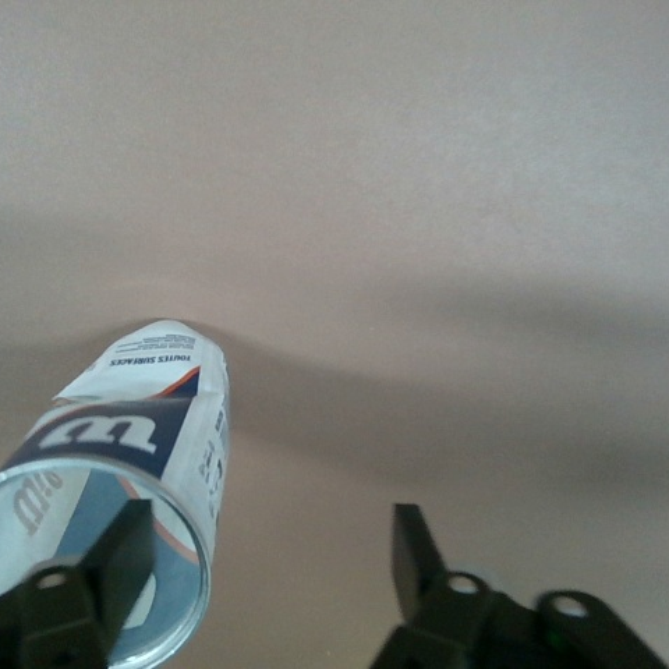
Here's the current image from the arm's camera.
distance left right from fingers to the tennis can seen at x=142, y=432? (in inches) 1.6 inches left
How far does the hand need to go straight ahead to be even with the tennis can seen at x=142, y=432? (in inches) Approx. 0.4 inches
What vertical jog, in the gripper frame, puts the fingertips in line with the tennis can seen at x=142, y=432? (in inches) 1.3 inches up
